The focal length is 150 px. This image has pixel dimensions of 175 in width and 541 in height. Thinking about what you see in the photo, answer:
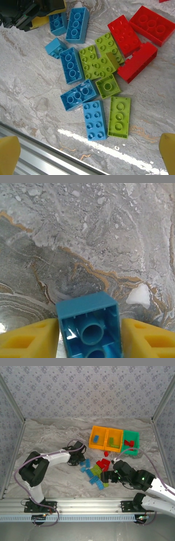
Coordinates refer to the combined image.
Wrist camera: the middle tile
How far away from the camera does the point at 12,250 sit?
0.084 m

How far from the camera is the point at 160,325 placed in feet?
0.409

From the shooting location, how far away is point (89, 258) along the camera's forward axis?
9.7cm

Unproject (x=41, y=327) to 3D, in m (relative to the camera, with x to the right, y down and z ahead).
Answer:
(-0.023, 0.029, 0.076)

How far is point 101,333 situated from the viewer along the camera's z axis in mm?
85

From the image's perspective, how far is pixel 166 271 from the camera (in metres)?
0.116

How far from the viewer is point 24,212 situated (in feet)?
0.270

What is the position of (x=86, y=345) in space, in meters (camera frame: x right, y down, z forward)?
(-0.001, 0.042, 0.086)

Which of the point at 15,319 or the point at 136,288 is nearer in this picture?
the point at 15,319

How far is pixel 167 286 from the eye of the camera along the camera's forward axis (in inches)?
4.68

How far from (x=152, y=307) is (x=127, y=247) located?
53 millimetres

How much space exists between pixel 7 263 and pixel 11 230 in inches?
0.71

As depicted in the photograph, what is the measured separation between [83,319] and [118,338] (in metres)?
0.025

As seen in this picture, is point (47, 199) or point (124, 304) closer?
point (47, 199)

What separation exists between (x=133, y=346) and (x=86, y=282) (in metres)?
0.047

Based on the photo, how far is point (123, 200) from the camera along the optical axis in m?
0.096

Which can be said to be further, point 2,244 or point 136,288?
point 136,288
